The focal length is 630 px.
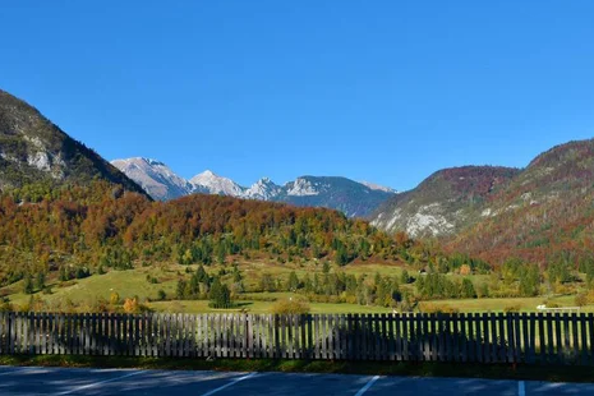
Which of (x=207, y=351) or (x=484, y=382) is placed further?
(x=207, y=351)

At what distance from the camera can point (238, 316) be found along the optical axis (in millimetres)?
18282

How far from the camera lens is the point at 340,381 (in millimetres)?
14342

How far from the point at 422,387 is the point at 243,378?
419 centimetres

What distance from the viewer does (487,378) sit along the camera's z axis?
46.9 ft

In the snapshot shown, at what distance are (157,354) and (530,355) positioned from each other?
10.3m

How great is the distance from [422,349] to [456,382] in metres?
2.59

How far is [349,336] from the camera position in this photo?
1710cm

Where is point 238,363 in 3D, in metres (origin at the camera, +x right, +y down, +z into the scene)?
(-1.58, 4.45, 16.93)

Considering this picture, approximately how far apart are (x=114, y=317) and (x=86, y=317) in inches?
35.9

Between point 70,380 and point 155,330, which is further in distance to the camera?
point 155,330

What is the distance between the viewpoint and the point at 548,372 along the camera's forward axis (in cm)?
1452

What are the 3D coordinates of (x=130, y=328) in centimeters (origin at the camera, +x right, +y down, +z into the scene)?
(-500, 394, 1888)

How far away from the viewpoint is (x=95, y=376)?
15443 millimetres

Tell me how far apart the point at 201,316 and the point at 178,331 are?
0.80m

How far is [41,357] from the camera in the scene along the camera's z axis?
1877 cm

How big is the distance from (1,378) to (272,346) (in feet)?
22.9

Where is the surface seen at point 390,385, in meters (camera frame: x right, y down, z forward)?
(2.01, 4.04, 13.69)

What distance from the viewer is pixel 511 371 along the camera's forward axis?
14.9 m

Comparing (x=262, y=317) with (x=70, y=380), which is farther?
(x=262, y=317)

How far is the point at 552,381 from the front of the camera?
13756 mm
